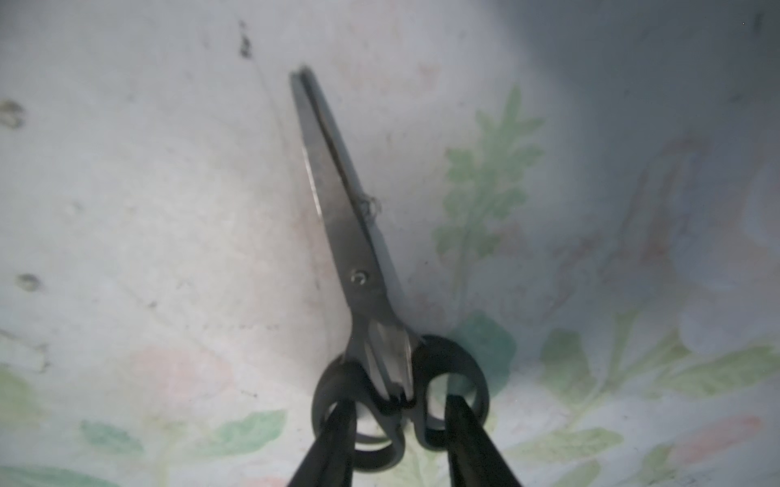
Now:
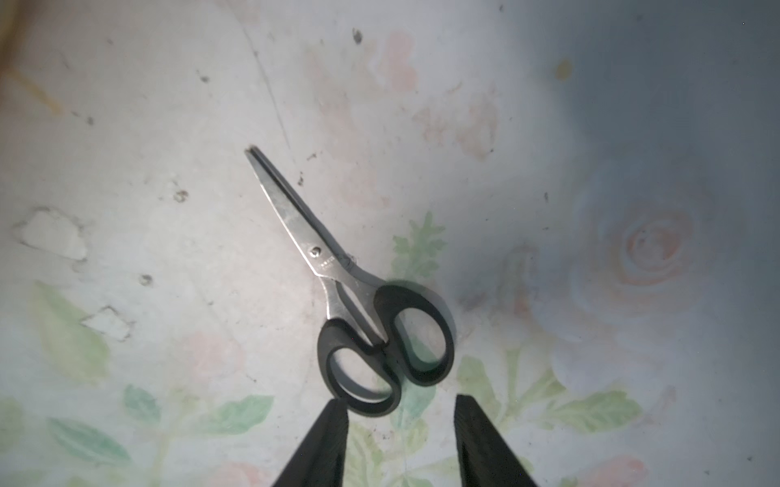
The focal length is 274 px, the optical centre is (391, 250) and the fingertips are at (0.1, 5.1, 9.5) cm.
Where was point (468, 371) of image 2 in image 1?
[556, 347]
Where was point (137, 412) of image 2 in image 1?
[109, 447]
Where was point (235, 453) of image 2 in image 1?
[253, 470]
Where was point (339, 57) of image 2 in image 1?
out of view
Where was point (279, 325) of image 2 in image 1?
[271, 322]
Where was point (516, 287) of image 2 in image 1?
[654, 218]
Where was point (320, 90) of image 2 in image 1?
out of view
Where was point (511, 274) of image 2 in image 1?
[650, 196]
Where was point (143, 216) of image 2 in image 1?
out of view
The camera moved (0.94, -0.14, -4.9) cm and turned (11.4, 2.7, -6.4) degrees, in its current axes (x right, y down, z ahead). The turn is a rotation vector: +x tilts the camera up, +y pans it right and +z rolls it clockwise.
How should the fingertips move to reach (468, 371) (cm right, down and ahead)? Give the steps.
Same point in image 1: (556, 347)
Lens distortion: small
Without the rotation = (556, 347) rotated by (-11.4, -2.7, 6.4) degrees = (539, 429)
Shift in x = 539 - 468 = 71 px
Pixels from centre = 539 - 391 = 148 px
Depth = (focal length * move right - pixels from centre * move ahead) / shift = (274 * 0.94 - 148 * (-4.9)) / 71 = (257.56 - (-725.2)) / 71 = 982.76 / 71 = 13.8 cm
Right of the camera: about 3.8 cm
Down from the camera: about 5.7 cm
Offset = (right, down, depth) - fingertips = (3.8, 5.7, 13.8) - (0.1, 5.1, 9.5) = (3.7, 0.6, 4.3) cm
If I closed now, would that point be between the fingertips? no
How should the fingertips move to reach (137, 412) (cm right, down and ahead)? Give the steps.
Same point in image 1: (109, 447)
Lens distortion: small
Without the rotation = (109, 447) rotated by (-11.4, -2.7, 6.4) degrees = (-5, 516)
Shift in x = -5 - 137 = -142 px
Pixels from centre = -5 - 391 = -396 px
Depth = (focal length * move right - pixels from centre * move ahead) / shift = (274 * 0.94 - (-396) * (-4.9)) / (-142) = (257.56 - 1940.4) / (-142) = -1682.84 / (-142) = 11.9 cm
Right of the camera: about -11.1 cm
Down from the camera: about 6.6 cm
Offset = (right, down, depth) - fingertips = (-11.1, 6.6, 11.9) - (0.1, 5.1, 9.5) = (-11.2, 1.5, 2.4) cm
If I closed now, would that point be between the fingertips? no
